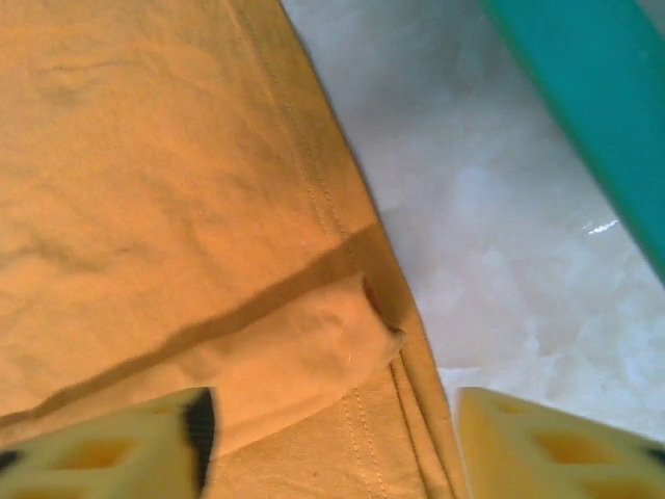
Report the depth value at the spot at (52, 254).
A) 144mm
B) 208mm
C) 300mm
B
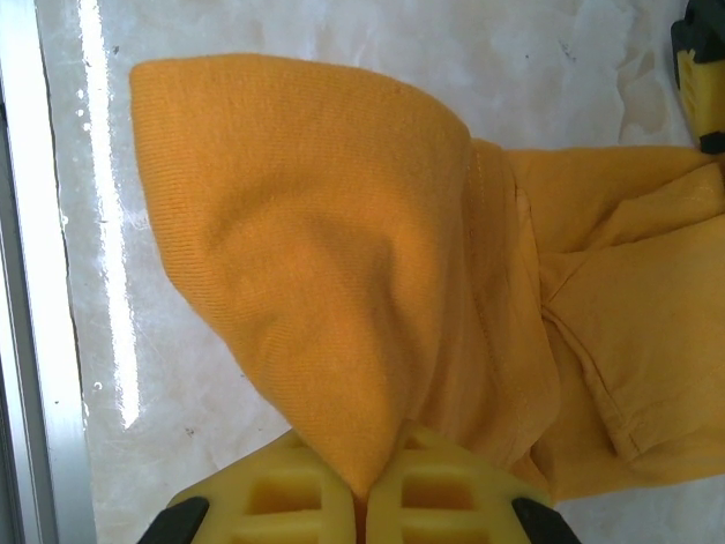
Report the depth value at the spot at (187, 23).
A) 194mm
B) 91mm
A
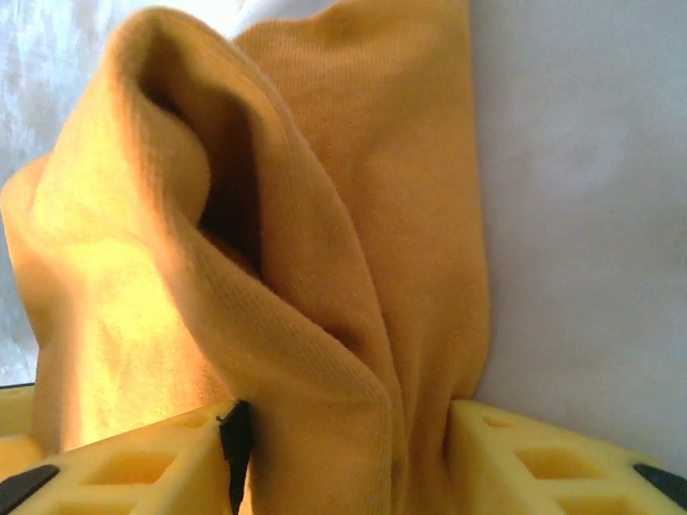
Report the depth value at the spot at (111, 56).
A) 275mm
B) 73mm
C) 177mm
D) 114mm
B
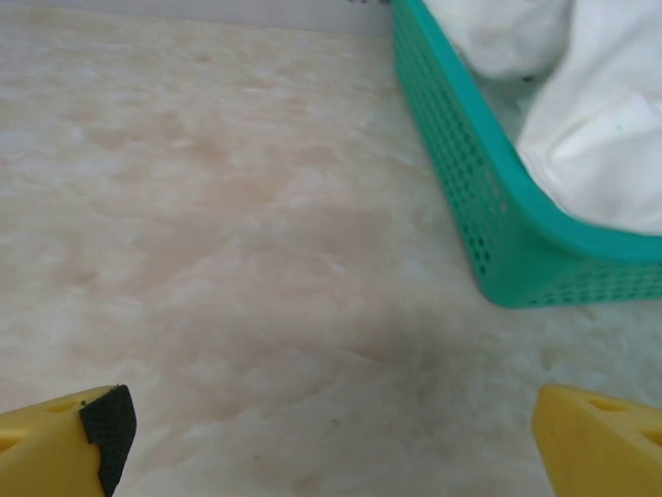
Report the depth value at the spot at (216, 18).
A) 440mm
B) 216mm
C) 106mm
A
